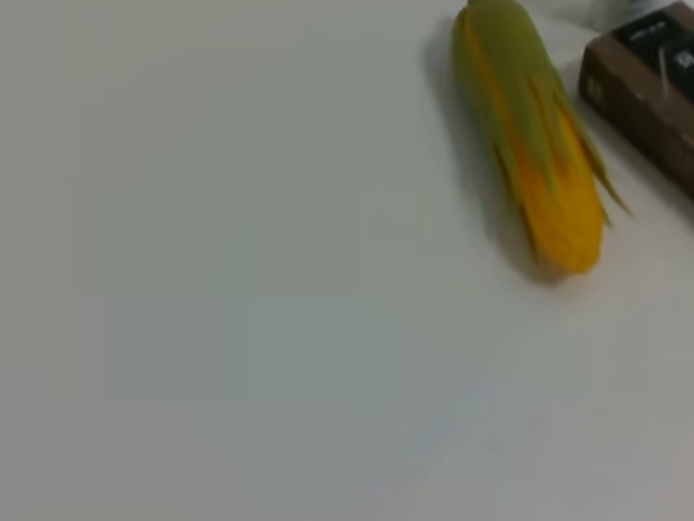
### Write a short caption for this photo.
Corn beside a box on a pale surface

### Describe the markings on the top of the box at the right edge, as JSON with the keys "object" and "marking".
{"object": "box", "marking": "black panel with small white markings"}

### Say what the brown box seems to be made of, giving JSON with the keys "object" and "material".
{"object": "brown box", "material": "cardboard"}

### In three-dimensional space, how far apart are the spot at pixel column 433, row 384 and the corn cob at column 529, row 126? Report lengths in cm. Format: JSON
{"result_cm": 14.9}

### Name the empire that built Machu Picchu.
Machu Picchu was built by the Inca Empire.

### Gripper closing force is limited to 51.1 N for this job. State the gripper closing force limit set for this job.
51.1 N

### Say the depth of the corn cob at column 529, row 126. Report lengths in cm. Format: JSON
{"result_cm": 52.6}

